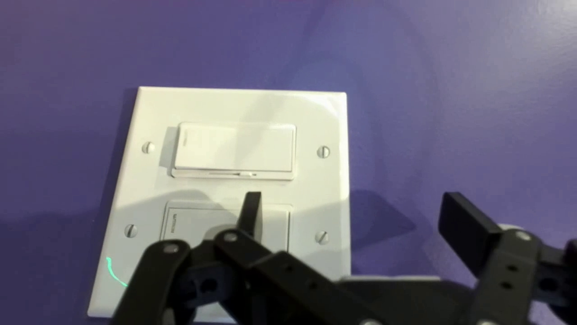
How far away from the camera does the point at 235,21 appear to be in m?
0.22

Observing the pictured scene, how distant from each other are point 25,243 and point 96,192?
0.04 m

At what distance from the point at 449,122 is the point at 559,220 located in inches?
2.96

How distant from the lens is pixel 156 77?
206 mm

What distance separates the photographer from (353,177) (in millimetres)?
182

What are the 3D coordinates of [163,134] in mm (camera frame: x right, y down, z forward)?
(-72, -17, 187)

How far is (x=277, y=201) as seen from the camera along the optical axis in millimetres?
171

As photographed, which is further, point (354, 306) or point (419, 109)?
point (419, 109)

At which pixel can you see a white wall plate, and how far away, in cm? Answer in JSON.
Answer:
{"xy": [315, 194], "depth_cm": 17.2}

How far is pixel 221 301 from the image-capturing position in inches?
4.58

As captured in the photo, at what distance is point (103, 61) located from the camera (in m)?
0.21

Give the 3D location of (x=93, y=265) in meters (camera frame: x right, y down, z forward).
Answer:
(-0.099, 0.051, 0.166)

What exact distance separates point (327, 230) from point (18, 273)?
15.4 centimetres

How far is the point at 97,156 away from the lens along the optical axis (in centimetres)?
18.6

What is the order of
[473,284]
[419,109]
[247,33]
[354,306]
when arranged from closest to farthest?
[354,306] < [473,284] < [419,109] < [247,33]

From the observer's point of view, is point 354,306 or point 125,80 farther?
point 125,80

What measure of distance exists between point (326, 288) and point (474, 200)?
0.432ft

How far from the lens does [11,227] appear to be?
0.562ft
